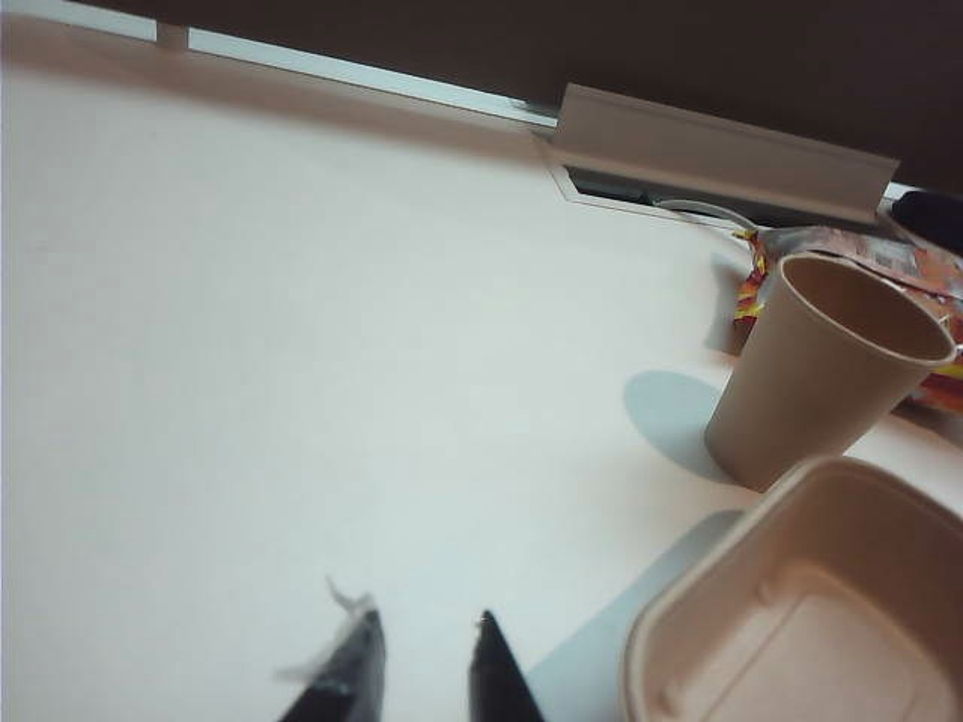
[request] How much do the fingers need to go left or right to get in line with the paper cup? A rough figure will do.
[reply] right by 15 cm
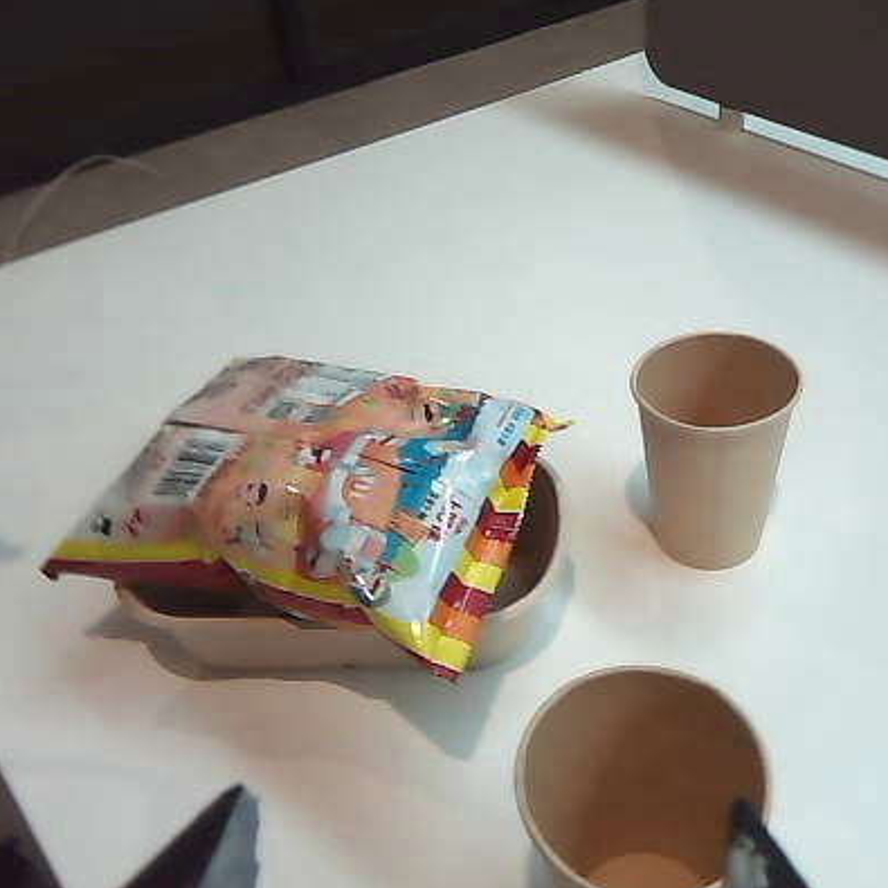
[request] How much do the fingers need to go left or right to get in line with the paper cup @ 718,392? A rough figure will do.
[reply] right by 6 cm
